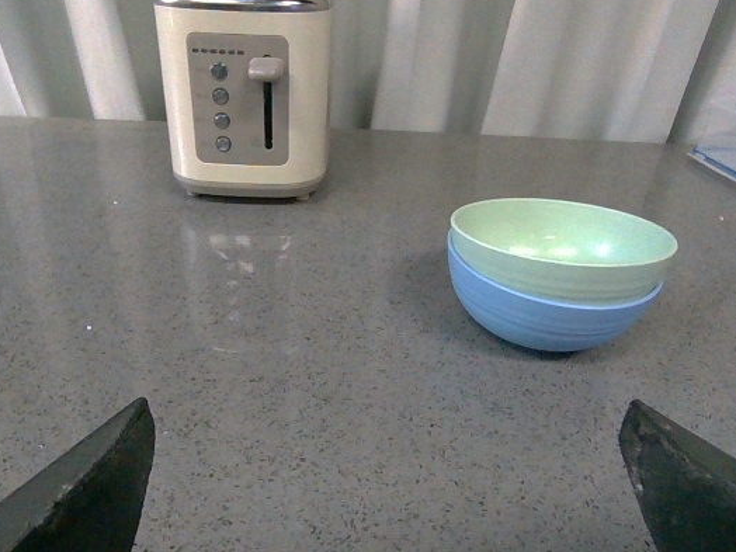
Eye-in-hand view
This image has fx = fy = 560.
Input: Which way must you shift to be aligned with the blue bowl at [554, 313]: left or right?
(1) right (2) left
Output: (1) right
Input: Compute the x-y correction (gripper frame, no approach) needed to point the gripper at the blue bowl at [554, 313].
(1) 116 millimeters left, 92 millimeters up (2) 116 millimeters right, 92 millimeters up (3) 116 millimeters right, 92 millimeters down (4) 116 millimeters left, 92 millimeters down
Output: (3) 116 millimeters right, 92 millimeters down
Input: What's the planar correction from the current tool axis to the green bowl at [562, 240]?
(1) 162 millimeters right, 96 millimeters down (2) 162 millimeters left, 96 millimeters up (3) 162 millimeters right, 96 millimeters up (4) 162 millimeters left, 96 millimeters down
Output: (1) 162 millimeters right, 96 millimeters down
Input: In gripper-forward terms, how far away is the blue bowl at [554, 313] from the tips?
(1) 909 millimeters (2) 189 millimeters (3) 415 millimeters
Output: (2) 189 millimeters
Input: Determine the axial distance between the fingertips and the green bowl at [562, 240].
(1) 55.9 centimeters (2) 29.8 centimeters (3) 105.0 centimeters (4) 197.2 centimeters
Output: (2) 29.8 centimeters
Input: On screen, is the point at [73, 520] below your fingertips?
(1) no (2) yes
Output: (2) yes
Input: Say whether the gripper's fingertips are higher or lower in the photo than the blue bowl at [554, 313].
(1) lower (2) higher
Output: (1) lower
